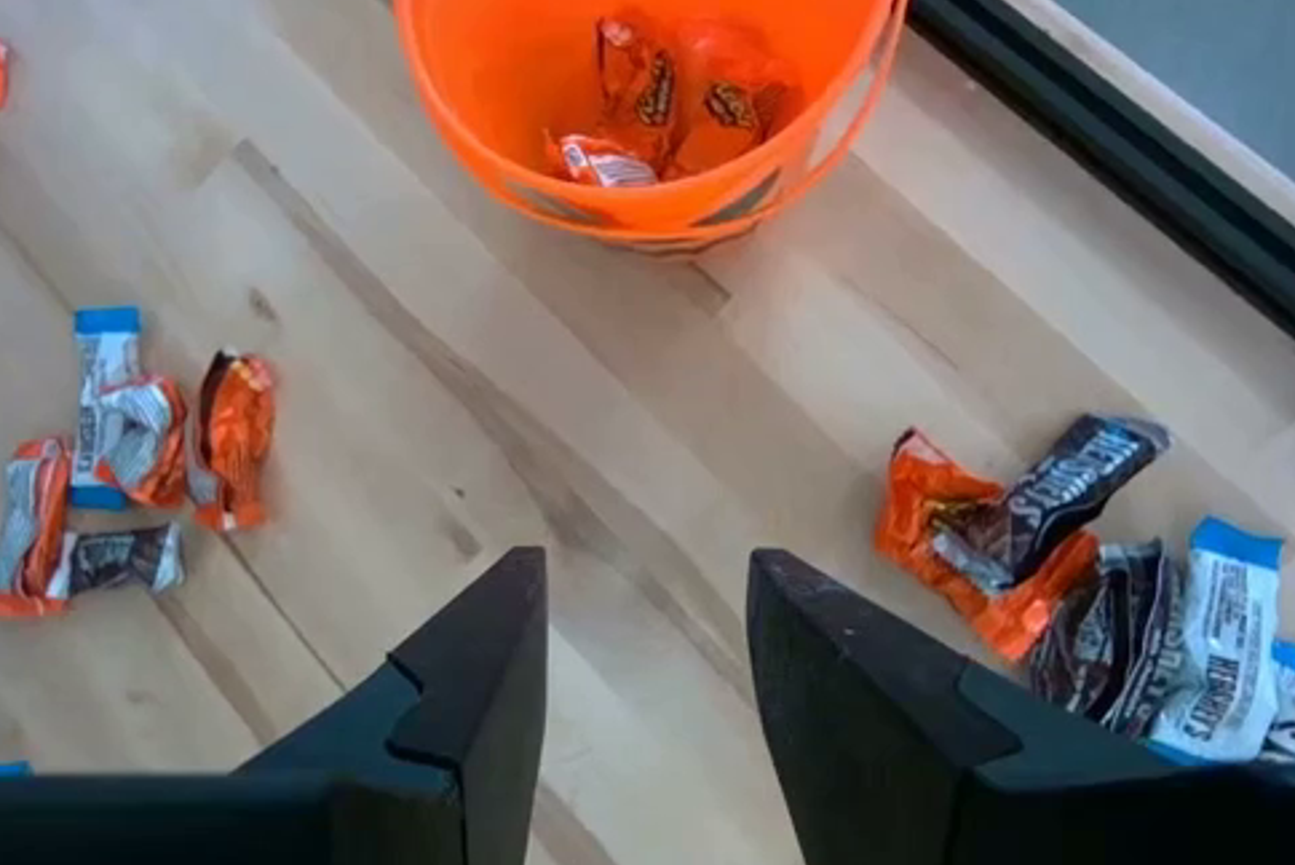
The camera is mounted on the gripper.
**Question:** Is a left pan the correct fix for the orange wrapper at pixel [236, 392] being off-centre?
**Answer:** Yes

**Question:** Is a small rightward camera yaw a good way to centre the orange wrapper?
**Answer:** No

